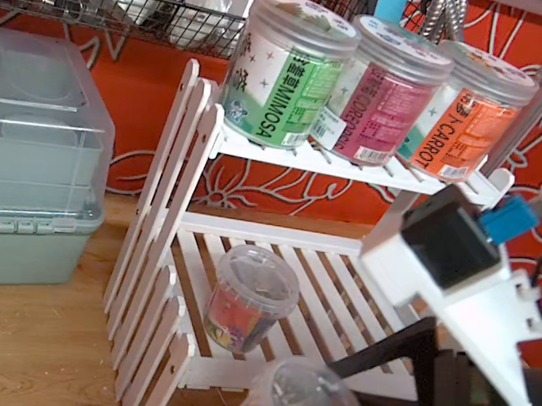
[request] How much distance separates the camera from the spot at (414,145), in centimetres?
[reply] approximately 53.2 cm
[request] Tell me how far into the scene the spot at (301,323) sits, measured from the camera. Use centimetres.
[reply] approximately 54.2 cm
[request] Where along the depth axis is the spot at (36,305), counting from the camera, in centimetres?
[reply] approximately 55.8 cm
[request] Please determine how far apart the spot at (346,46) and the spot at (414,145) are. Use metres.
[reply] approximately 0.140 m
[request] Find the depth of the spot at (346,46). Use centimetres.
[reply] approximately 42.3 cm
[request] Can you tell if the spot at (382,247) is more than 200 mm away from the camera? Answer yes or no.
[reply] yes
